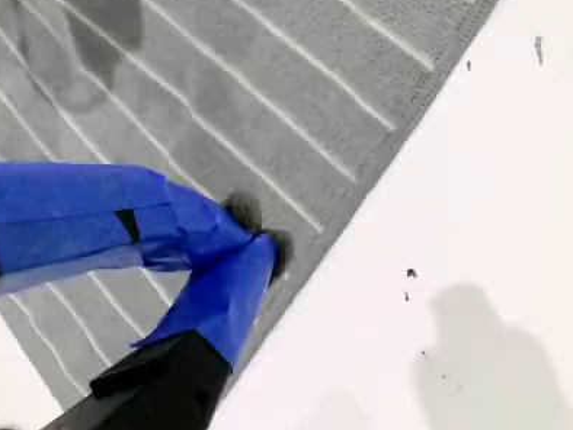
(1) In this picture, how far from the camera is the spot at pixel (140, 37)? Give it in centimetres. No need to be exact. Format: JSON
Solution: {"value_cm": 29}
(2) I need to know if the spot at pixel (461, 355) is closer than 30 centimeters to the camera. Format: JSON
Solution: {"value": true}
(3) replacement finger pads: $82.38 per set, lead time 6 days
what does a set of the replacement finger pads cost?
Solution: A set costs $82.38.
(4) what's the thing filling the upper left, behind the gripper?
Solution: It's a gray cloth with thin white stripes, probably a towel.
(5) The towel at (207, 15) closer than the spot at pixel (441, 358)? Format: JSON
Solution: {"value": false}
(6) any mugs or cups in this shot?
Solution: No, there are no mugs or cups in view.
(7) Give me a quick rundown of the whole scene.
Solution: A gripper with blue-wrapped fingers and a black part comes in from the left, with its dark tips at the edge of a gray striped cloth. The cloth lies on a bright white surface that has a few small dark specks and some soft shadows on it.
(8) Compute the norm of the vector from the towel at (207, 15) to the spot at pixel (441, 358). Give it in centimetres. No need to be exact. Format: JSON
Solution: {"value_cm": 16}
